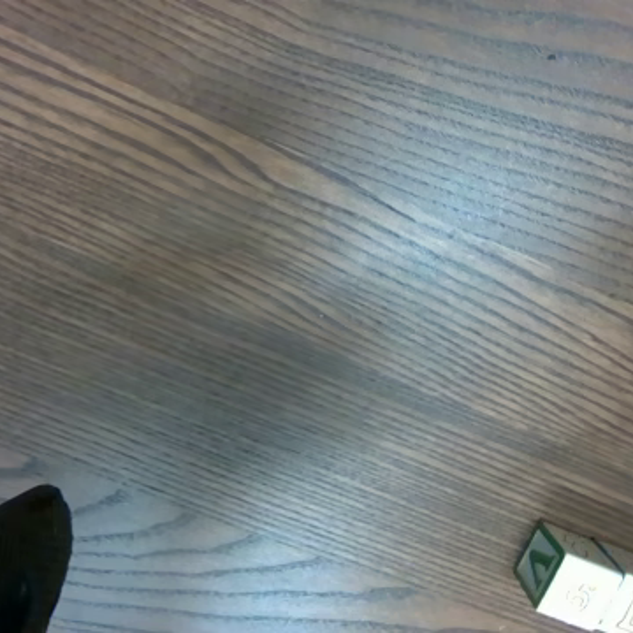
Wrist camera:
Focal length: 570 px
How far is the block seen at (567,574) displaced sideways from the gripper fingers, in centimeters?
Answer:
Best guess: 8.9 centimeters to the right.
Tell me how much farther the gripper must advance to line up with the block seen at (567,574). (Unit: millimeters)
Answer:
101 millimeters from the fingertips.
